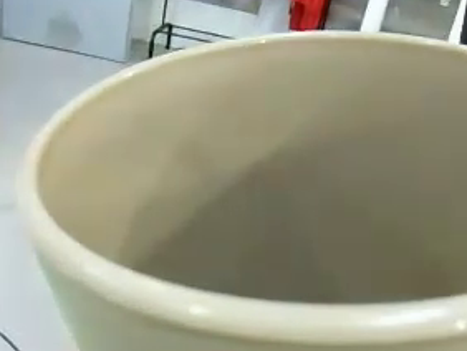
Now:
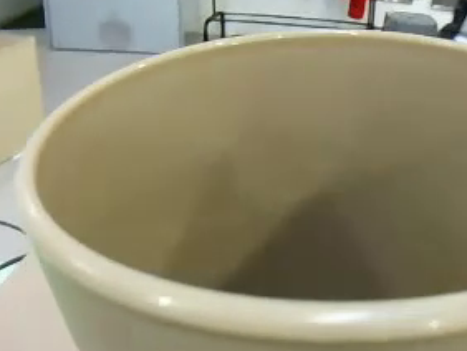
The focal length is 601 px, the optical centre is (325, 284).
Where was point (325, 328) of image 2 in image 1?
moved
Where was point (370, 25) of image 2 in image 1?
hidden
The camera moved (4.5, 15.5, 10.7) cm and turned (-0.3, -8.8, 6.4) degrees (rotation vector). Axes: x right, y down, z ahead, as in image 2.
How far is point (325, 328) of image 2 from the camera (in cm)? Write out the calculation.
In image 1: it moved, so can't triangulate
Depth by eye ≈ 4.8 cm
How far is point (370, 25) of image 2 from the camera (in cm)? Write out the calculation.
In image 1: hidden, so can't triangulate
Depth by eye ≈ 351.8 cm
